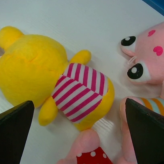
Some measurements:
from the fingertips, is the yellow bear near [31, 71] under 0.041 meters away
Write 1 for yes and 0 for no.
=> 0
